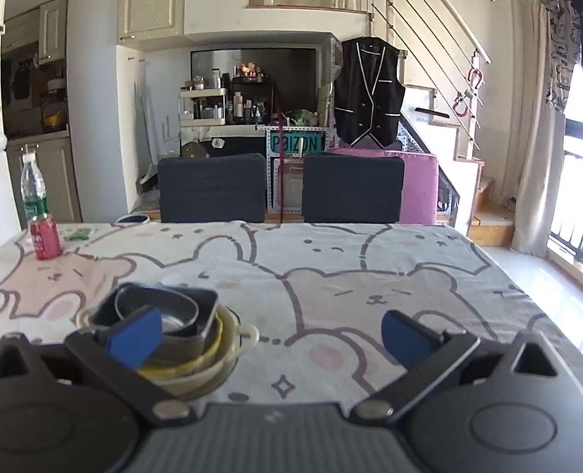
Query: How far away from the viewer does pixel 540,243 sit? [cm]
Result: 240.9 centimetres.
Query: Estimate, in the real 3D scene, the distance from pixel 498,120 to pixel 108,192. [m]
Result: 3.493 metres.
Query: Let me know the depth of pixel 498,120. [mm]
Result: 2687 millimetres.
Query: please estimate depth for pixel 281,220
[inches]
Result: 97.1 inches.
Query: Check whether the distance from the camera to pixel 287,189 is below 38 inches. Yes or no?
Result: No.
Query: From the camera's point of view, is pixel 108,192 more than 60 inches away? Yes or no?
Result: Yes.
